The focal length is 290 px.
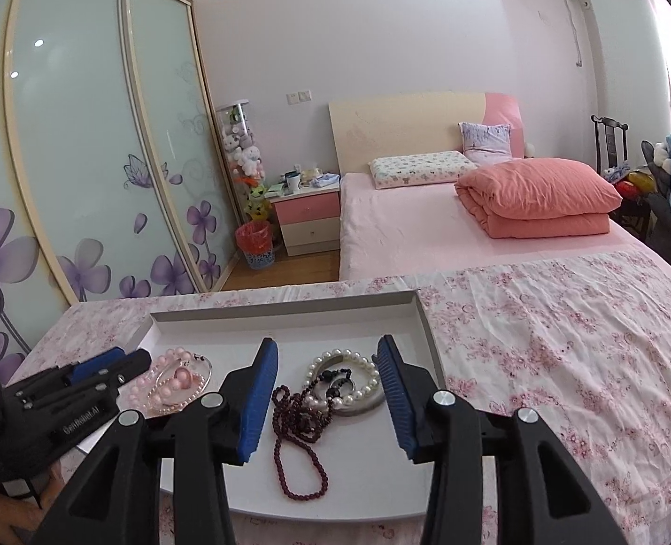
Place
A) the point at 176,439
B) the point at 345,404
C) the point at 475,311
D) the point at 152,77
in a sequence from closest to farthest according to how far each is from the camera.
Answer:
the point at 176,439 → the point at 345,404 → the point at 475,311 → the point at 152,77

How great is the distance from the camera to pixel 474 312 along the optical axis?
0.931 feet

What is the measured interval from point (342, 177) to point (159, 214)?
4.105 ft

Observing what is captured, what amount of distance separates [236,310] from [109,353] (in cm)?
15.0

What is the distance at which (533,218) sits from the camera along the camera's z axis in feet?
2.917

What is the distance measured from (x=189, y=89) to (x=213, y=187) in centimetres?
76.5

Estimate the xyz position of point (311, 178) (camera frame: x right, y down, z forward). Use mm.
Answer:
(-170, -663, 1972)

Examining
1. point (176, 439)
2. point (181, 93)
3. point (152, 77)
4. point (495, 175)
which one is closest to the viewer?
point (176, 439)

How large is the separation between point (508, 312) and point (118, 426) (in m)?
0.326

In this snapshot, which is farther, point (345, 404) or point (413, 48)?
point (413, 48)

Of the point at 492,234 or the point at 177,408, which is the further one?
the point at 492,234

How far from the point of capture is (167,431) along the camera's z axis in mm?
62

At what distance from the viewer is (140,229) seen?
3.844 ft

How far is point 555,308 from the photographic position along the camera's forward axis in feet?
0.836

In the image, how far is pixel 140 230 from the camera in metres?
1.172

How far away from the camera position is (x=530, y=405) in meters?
0.174

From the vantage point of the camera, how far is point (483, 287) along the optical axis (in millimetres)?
313

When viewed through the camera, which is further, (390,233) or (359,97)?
(359,97)

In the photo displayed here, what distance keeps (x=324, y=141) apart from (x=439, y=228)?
4.143 ft

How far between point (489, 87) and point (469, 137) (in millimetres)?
538

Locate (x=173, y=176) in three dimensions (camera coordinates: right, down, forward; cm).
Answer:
(-92.9, -55.4, 142.3)

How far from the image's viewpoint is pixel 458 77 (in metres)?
1.655

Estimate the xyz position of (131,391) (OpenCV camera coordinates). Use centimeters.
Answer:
(-22.4, 13.2, 24.2)
